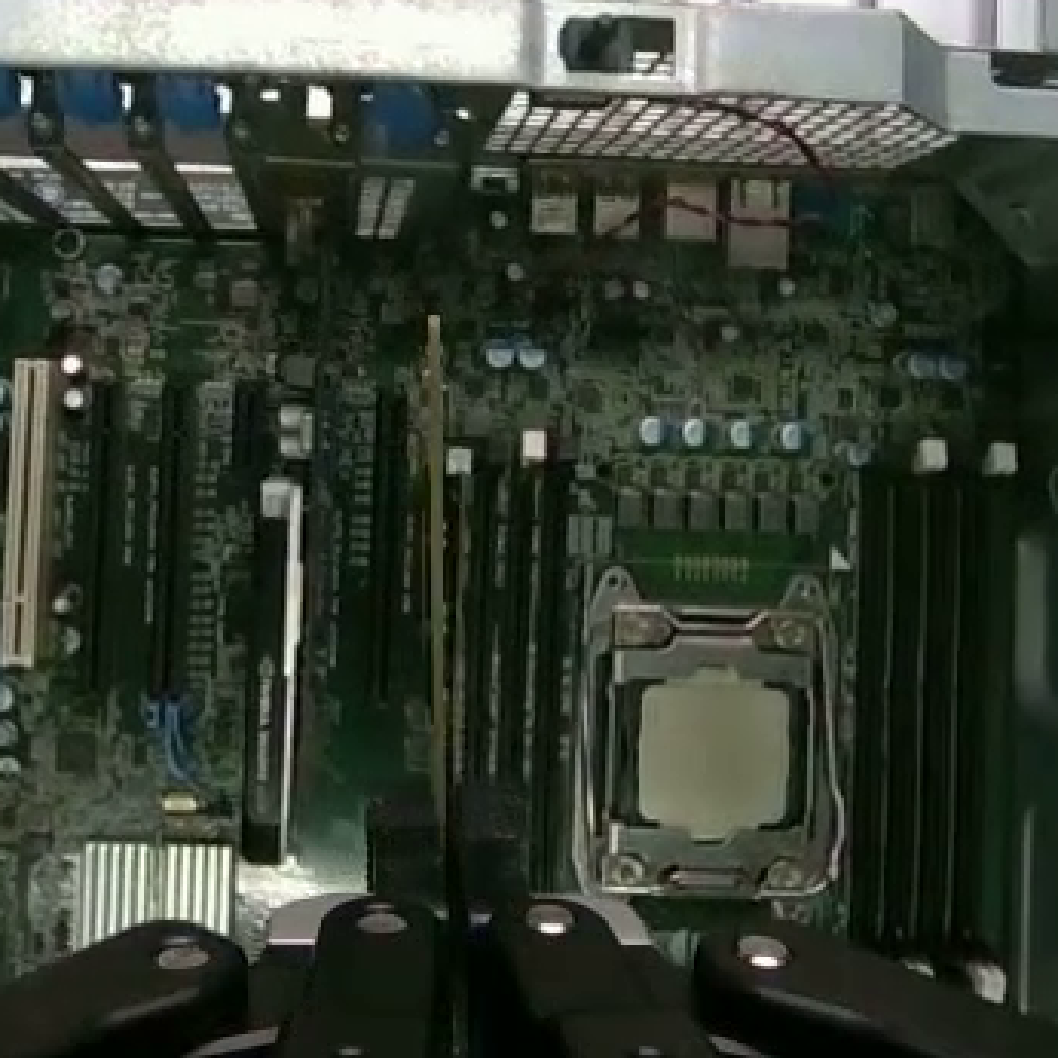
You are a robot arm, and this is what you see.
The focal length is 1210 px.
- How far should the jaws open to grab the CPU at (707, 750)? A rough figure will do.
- It's about 4 centimetres across.
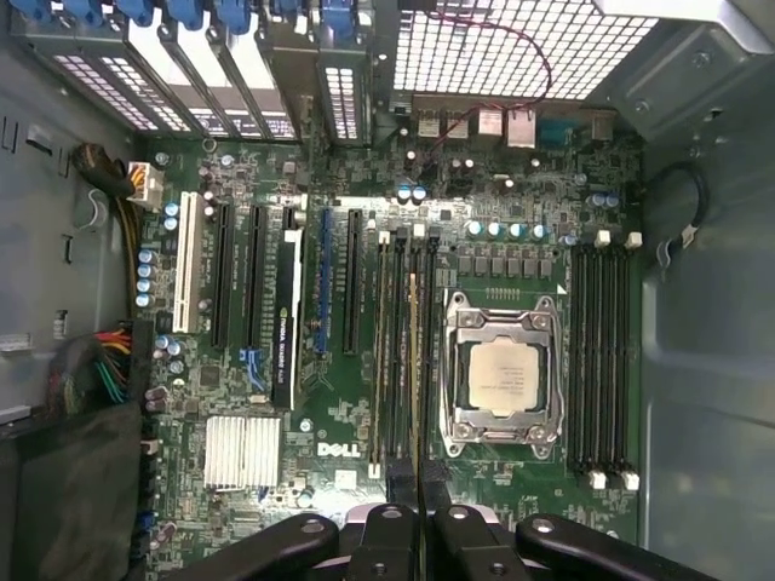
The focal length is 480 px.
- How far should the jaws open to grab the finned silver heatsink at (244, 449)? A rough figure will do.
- It's about 4 centimetres across.
